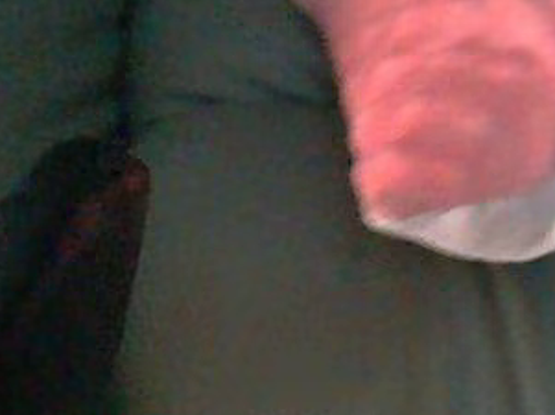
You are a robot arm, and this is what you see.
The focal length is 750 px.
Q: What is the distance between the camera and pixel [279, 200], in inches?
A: 12.0 inches
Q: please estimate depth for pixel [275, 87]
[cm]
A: 36.3 centimeters
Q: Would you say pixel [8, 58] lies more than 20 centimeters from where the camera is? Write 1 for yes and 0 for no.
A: 1
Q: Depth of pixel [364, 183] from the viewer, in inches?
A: 8.0 inches
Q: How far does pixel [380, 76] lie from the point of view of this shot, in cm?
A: 22.5 centimeters
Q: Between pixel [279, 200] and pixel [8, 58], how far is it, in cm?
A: 13.0 centimeters
